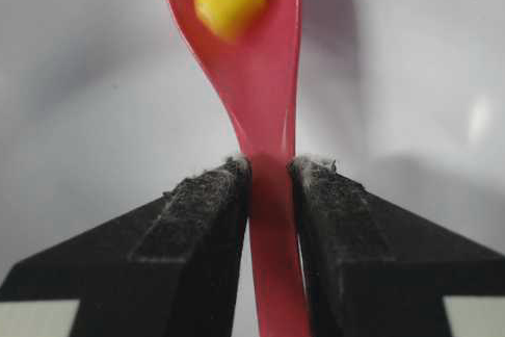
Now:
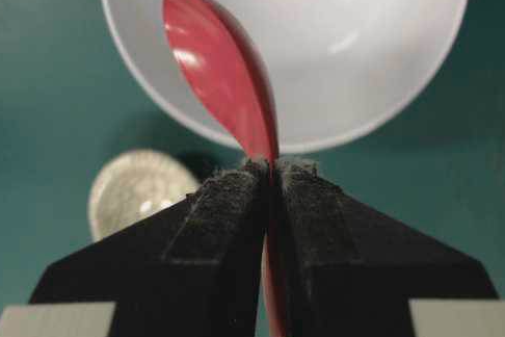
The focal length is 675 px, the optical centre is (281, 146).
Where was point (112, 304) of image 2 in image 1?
on the gripper
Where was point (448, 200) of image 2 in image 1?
out of view
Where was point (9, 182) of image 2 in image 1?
out of view
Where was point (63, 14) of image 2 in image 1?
out of view
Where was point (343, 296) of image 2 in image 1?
on the gripper
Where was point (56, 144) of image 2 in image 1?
out of view
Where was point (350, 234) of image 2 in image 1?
on the gripper
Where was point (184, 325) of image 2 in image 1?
on the gripper
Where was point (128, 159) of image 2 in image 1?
out of view
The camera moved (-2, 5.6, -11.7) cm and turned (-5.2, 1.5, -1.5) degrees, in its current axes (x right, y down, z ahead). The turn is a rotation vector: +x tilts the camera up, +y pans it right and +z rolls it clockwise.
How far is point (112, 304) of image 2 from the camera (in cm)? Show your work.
In image 1: it moves with the camera, so can't triangulate
Estimated depth ≈ 8.0 cm
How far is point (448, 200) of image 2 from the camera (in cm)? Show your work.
In image 1: out of view, so can't triangulate
Estimated depth ≈ 34.6 cm
